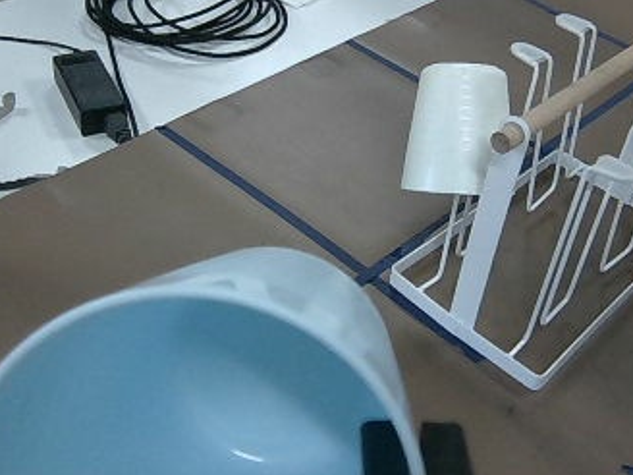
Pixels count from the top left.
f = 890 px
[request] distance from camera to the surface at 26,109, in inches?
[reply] The depth is 34.6 inches.
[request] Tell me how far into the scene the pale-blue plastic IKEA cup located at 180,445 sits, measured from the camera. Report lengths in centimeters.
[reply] That's 21.1 centimeters.
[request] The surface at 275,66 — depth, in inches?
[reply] About 38.6 inches.
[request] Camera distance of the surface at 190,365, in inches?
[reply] Roughly 8.4 inches.
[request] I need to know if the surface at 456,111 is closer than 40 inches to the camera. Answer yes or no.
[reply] Yes
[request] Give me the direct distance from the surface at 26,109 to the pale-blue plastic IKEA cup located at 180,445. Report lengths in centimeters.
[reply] About 73.5 centimeters, straight-line.
